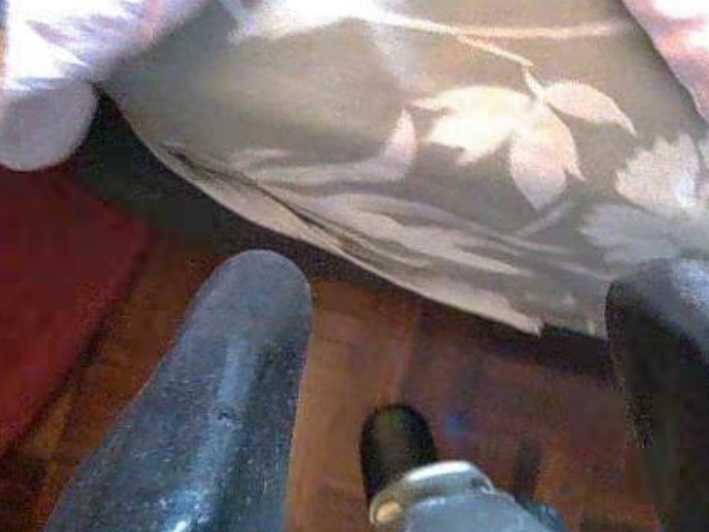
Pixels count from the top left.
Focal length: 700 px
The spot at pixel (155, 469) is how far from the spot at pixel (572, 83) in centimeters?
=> 25.0 cm
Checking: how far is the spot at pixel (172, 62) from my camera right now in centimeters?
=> 28.5 cm
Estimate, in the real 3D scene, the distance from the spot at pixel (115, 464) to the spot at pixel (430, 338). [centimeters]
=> 63.0 cm
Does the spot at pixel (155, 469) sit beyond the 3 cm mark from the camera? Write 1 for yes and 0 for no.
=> 1
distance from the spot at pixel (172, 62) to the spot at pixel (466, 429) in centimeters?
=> 49.1 cm
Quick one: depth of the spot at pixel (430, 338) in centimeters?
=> 68.2 cm
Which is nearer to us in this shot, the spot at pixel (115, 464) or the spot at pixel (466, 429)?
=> the spot at pixel (115, 464)
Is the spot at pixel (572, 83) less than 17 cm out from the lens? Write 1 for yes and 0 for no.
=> 0
